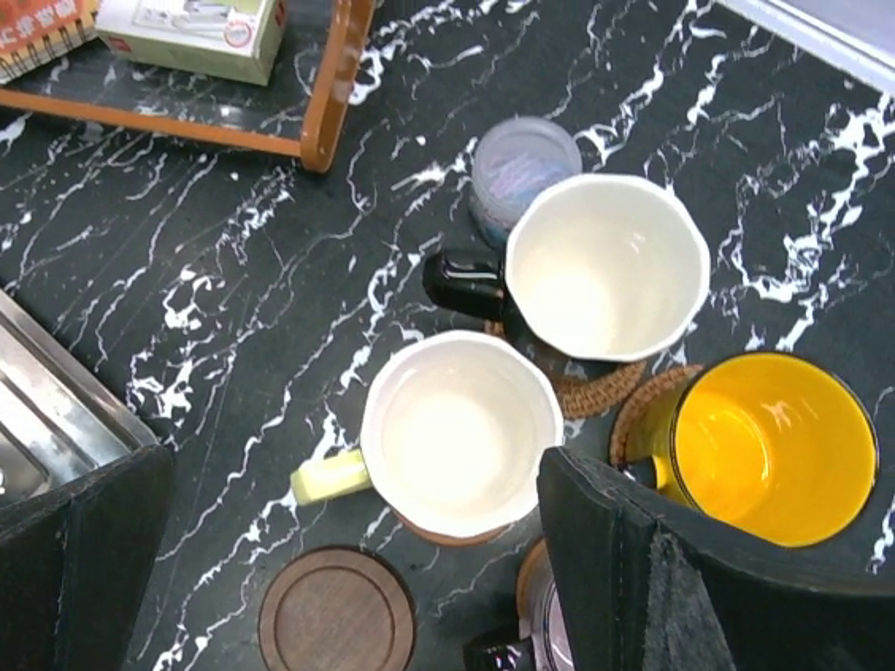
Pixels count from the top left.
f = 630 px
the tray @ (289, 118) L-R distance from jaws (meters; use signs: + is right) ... -0.053
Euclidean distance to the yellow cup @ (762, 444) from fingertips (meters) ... 0.287
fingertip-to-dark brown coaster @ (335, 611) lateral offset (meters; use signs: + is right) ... -0.021
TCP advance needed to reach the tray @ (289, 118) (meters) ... 0.325
